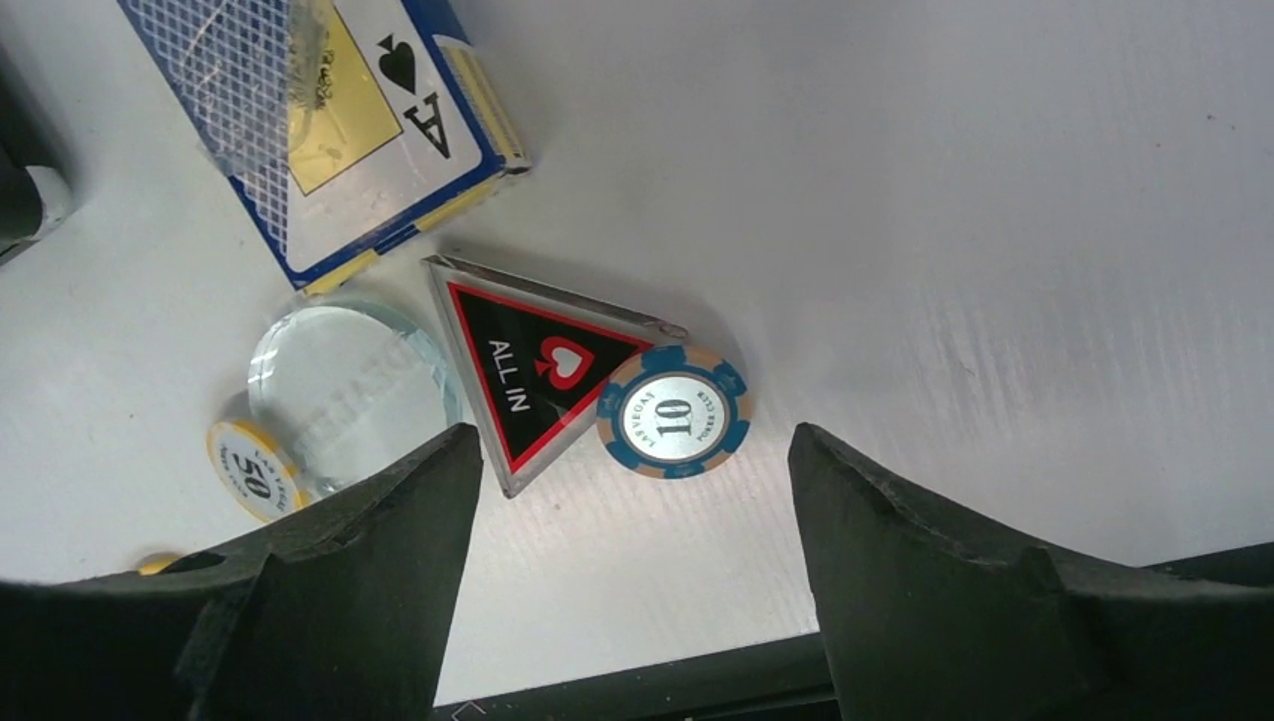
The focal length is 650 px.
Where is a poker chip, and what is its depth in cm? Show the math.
Position in the image: (675, 404)
Opposite edges: (598, 412), (751, 412)
Span in the image = 751 − 598 = 153 px
Physical span ≈ 3.9 cm
Distance = focal length × physical span / span in the image = 650 × 3.9 / 153 = 16.6 cm
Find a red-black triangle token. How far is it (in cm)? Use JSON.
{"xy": [546, 356], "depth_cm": 17.0}
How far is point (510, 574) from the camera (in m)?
0.202
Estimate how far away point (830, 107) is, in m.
0.146
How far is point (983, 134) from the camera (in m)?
0.142
